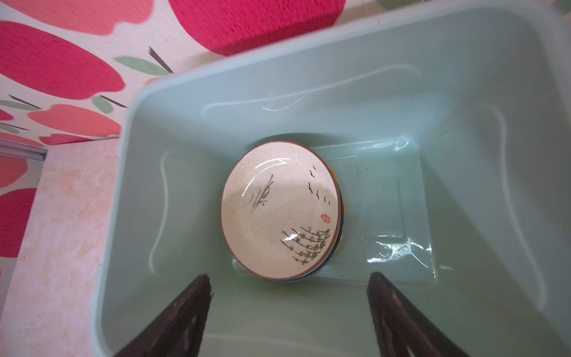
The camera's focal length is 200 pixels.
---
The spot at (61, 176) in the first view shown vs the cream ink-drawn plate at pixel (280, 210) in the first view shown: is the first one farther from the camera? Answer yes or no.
Yes.

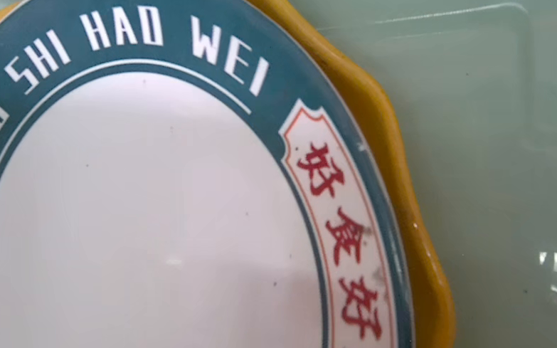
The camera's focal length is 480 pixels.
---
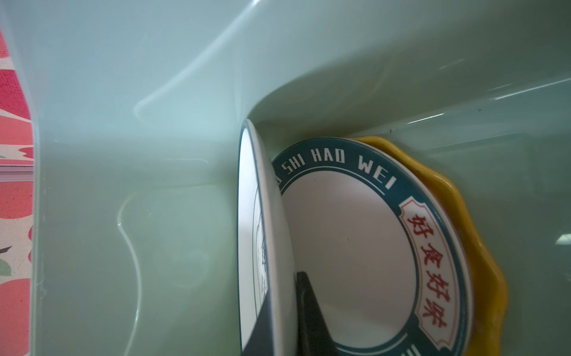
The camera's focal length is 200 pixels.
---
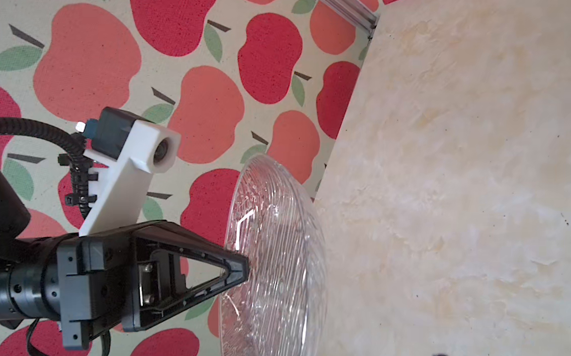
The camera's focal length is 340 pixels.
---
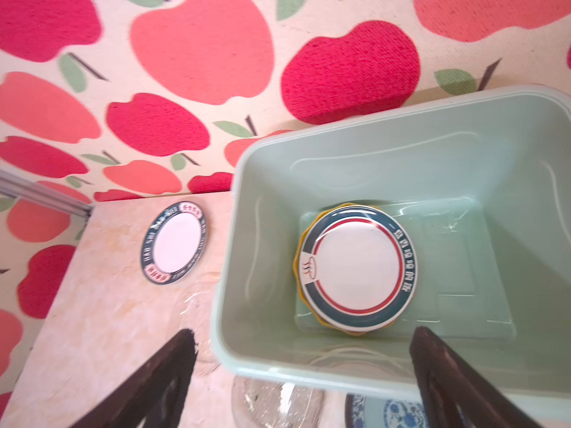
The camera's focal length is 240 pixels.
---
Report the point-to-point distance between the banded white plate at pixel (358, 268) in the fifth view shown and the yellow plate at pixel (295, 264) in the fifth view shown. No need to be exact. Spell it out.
Eleven centimetres.

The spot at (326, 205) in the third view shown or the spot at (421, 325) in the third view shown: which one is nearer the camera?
The spot at (421, 325) in the third view shown.

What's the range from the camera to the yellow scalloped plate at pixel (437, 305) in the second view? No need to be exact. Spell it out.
Twelve centimetres.

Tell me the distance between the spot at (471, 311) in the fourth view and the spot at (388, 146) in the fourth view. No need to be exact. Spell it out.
Thirty-one centimetres.

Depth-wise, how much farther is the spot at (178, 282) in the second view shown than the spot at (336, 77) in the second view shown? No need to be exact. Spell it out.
Three centimetres.

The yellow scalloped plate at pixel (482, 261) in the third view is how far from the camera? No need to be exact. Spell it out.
Eleven centimetres.

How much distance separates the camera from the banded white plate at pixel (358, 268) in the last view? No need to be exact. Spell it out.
Thirty-nine centimetres.

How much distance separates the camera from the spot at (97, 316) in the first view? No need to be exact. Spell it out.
Eighteen centimetres.

